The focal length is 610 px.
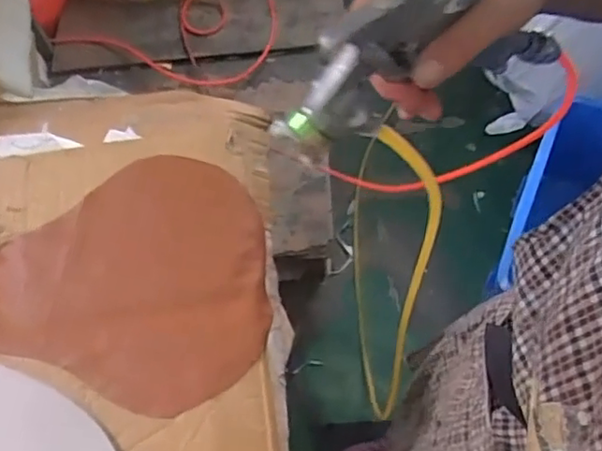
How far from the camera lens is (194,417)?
59.7 centimetres

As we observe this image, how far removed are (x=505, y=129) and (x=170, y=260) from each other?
3.489 feet

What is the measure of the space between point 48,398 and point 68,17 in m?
1.320

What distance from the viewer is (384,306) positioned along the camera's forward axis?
138.9 centimetres

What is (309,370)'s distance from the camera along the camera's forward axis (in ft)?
4.473

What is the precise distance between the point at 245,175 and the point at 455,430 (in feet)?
1.250

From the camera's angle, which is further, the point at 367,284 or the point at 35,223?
the point at 367,284

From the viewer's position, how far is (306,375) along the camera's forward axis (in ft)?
4.455

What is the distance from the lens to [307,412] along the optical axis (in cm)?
131.7

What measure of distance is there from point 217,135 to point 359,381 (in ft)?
2.604

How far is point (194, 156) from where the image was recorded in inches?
29.13

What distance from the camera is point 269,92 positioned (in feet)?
5.217

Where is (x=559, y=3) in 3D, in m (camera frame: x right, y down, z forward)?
(0.158, -0.136, 0.378)

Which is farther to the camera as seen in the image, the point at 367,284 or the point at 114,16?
the point at 114,16

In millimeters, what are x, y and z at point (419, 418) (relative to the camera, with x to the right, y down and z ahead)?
(147, 240, 764)

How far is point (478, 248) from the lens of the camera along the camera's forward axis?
4.818ft

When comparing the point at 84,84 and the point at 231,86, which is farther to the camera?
the point at 231,86

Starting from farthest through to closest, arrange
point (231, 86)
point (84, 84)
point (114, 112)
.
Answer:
point (231, 86), point (84, 84), point (114, 112)

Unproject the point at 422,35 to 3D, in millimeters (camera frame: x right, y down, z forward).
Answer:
(64, -100, 322)

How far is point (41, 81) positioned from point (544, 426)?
4.781 ft

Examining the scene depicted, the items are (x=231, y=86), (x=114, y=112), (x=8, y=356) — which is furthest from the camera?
(x=231, y=86)

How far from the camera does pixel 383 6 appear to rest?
0.970 feet

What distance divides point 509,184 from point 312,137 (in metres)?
1.288
